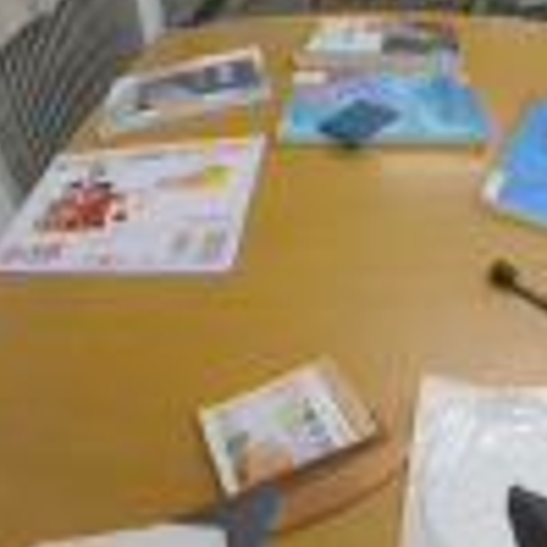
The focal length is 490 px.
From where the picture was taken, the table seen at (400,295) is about 16 in away.
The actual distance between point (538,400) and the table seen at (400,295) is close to 6 in.
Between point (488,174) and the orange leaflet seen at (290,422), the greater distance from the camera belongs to point (488,174).
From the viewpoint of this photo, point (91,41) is 74 in away.
